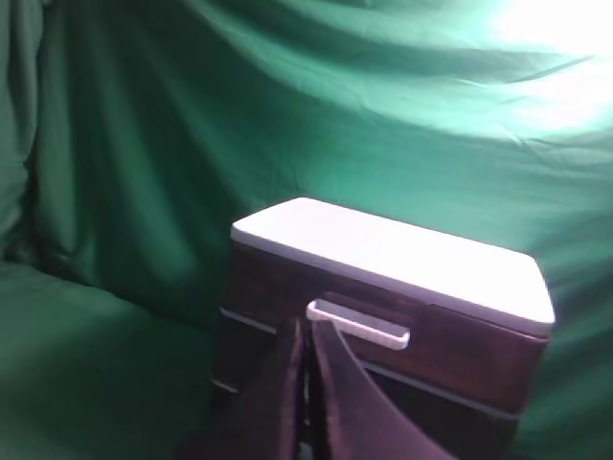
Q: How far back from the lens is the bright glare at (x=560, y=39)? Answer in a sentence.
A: The estimated depth of the bright glare at (x=560, y=39) from the camera is 0.58 metres.
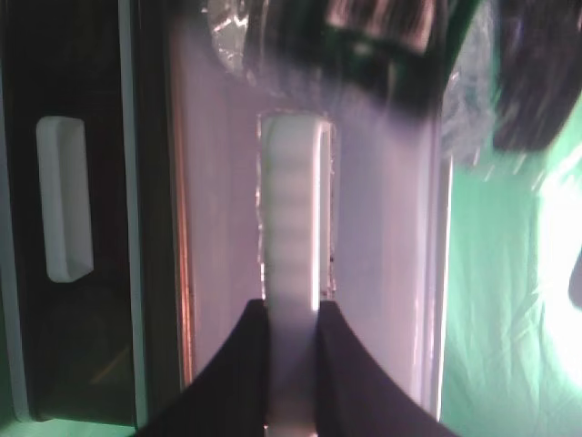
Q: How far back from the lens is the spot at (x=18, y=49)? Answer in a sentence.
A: The estimated depth of the spot at (x=18, y=49) from the camera is 0.29 metres.
